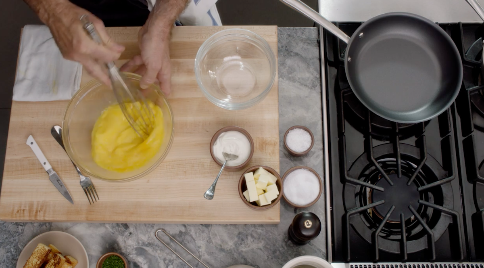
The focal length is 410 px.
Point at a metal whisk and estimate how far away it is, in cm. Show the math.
Position in the image: (126, 92)
Edge pixels: (82, 15), (149, 134)
Apparent size = √((149 - 82)² + (134 - 15)²) = 137 px
Real size ≈ 29.2 cm
Distance = focal length · real size / apparent size = 410 · 29.2 / 137 = 87.4 cm
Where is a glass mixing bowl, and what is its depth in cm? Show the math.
Position in the image: (89, 116)
Edge pixels: (62, 127), (173, 130)
Apparent size = √((173 - 62)² + (130 - 127)²) = 111 px
Real size ≈ 24.1 cm
Distance = focal length · real size / apparent size = 410 · 24.1 / 111 = 89.0 cm
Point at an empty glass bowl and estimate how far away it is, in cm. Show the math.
Position in the image: (235, 68)
Edge pixels: (195, 58), (274, 78)
Apparent size = √((274 - 195)² + (78 - 58)²) = 81 px
Real size ≈ 18.7 cm
Distance = focal length · real size / apparent size = 410 · 18.7 / 81 = 94.7 cm
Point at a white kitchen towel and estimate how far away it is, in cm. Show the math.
Position in the image: (43, 69)
Edge pixels: (27, 25), (56, 99)
Apparent size = √((56 - 27)² + (99 - 25)²) = 79 px
Real size ≈ 18.7 cm
Distance = focal length · real size / apparent size = 410 · 18.7 / 79 = 97.1 cm
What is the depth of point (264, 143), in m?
0.929
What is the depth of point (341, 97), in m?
0.958
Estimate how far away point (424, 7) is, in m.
1.032
